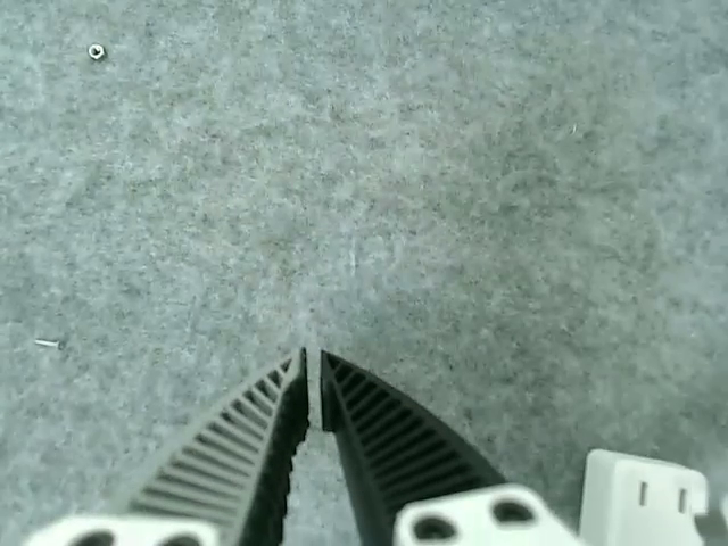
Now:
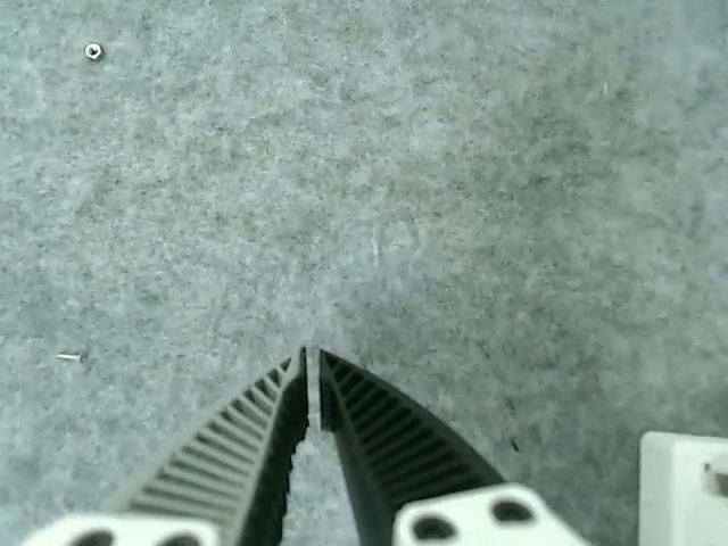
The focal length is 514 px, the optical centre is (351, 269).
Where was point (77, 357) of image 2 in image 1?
[55, 344]
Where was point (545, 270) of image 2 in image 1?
[509, 291]
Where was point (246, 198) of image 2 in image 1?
[233, 203]
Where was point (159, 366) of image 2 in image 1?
[136, 358]
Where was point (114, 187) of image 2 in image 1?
[105, 182]
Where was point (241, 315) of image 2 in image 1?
[220, 314]
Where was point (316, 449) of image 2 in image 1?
hidden
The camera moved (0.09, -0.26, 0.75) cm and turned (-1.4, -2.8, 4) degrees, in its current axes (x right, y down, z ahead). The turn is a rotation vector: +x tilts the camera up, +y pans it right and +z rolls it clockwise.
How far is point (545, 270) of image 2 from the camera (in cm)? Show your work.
Same point in image 1: (509, 291)
Lens distortion: small
With the camera's turn undone = (509, 291) rotated by (1.4, 2.8, -4) degrees = (538, 267)
Disparity in x = 538 − 545 = -7 px, too small to triangulate
Estimated depth ≈ 16.7 cm
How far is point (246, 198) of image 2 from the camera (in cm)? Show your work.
Same point in image 1: (233, 203)
Lens distortion: small
With the camera's turn undone = (233, 203) rotated by (1.4, 2.8, -4) degrees = (254, 198)
Disparity in x = 254 − 246 = 8 px, too small to triangulate
Estimated depth ≈ 17.1 cm
